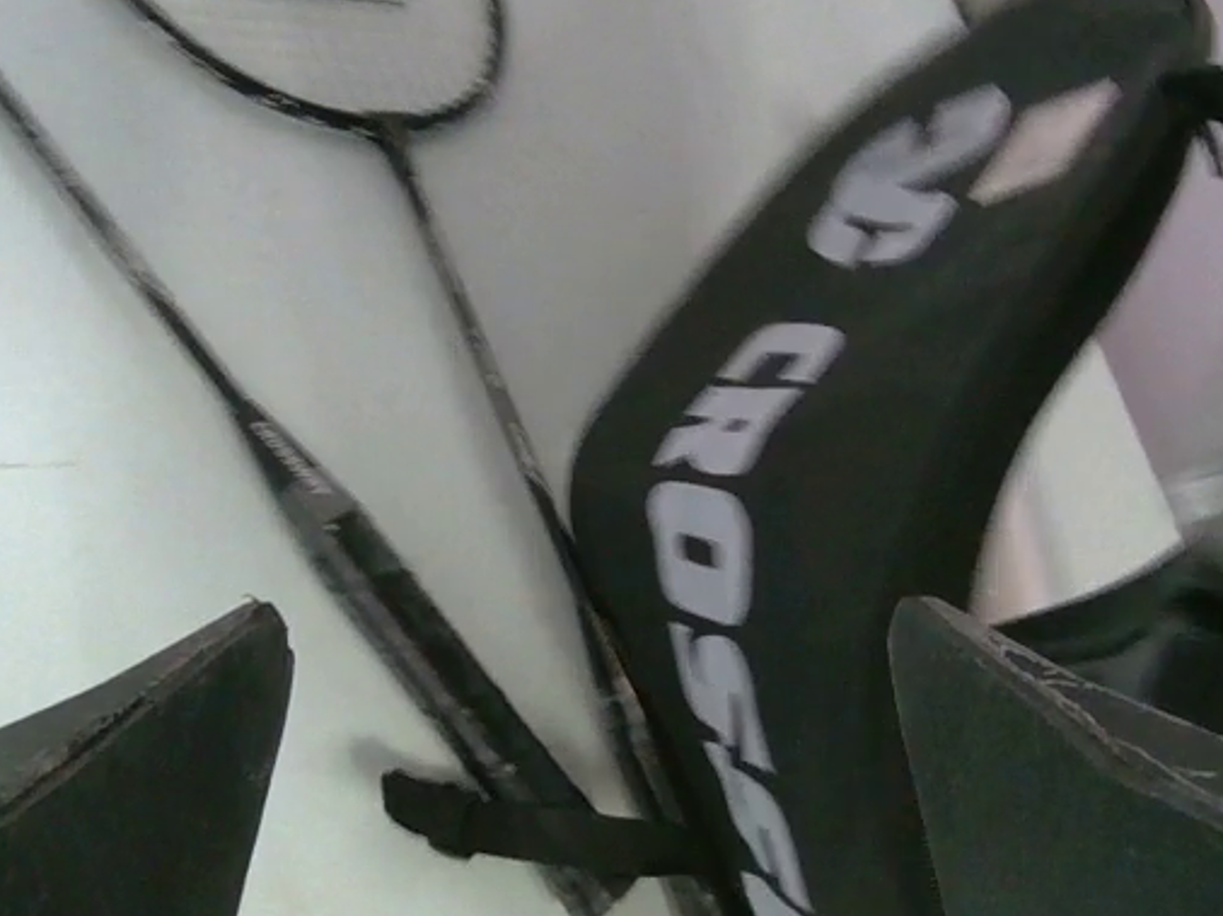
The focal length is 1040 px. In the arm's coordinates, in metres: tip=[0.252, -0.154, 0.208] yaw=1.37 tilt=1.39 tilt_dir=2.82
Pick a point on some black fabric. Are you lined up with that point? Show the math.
Black fabric: at (844, 508)
Spot straight below the gripper: (196, 819)
Error right in the picture: about 0.116 m
Error up in the picture: about 0.070 m
Picture right, in the arm's axes = (cos(yaw), sin(yaw)) = (cos(1.37), sin(1.37)) = (0.199, 0.980)
Picture up, in the arm's axes = (-sin(yaw), cos(yaw)) = (-0.980, 0.199)
Move = error right * picture right + error up * picture up = 0.116 * (0.199, 0.980) + 0.070 * (-0.980, 0.199) = (-0.046, 0.128) m
Target = tip + move = (0.252, -0.154) + (-0.046, 0.128) = (0.206, -0.026) m
Distance to move = sqrt((-0.046)^2 + 0.128^2) = 0.136 m
Lined up (within 0.02 m)? 0.136 >= 0.02, so no
